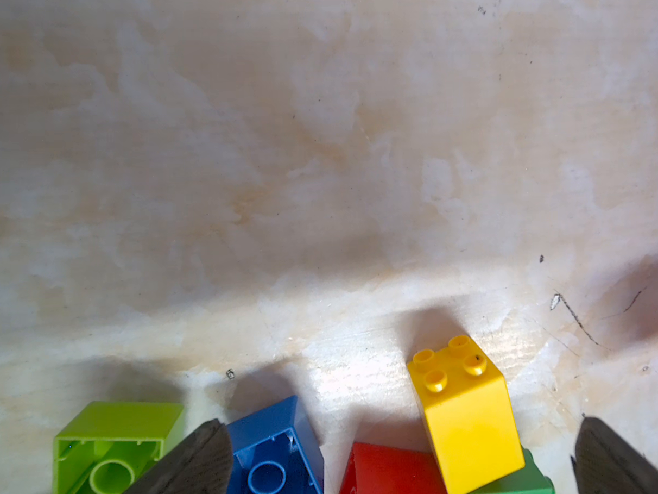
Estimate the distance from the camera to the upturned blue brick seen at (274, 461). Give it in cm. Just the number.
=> 13.8
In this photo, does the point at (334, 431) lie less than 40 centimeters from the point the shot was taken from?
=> Yes
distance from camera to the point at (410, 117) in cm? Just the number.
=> 13.9
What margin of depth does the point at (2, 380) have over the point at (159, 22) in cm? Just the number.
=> 2.1
